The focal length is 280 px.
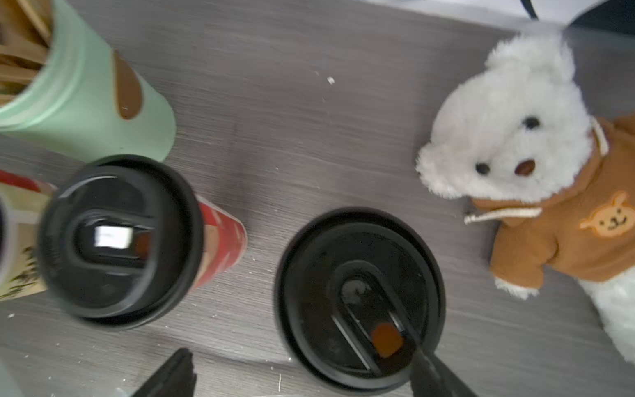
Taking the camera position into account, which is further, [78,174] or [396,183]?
[396,183]

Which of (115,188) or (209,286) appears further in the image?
(209,286)

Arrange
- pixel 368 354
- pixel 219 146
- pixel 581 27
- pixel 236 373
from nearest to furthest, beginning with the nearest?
pixel 368 354, pixel 236 373, pixel 219 146, pixel 581 27

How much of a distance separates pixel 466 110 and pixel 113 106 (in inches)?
12.15

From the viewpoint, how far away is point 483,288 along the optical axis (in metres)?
0.307

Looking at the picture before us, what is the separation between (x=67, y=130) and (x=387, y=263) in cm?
25.3

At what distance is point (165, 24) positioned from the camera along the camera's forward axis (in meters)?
0.356

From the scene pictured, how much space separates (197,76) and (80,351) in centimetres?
32.5

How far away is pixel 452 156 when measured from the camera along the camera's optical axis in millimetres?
269

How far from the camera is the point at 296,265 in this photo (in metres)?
0.133

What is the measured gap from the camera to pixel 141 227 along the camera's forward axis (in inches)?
5.27

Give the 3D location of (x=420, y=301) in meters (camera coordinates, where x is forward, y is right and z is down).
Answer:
(0.132, 0.049, 0.046)

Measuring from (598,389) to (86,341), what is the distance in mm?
549

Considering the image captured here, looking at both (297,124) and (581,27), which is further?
(581,27)

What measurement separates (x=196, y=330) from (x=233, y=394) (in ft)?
0.246

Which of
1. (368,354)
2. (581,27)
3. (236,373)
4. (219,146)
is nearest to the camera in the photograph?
(368,354)

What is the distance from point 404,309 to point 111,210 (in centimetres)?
14.9

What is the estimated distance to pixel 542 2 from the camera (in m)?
0.350

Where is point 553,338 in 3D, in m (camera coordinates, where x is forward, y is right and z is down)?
(0.300, 0.251, 0.139)

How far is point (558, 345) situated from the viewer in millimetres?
299

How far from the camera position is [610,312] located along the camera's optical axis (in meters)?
0.273

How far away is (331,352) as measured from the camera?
0.418 feet

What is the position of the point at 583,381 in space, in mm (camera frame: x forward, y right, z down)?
(294, 276, 177)
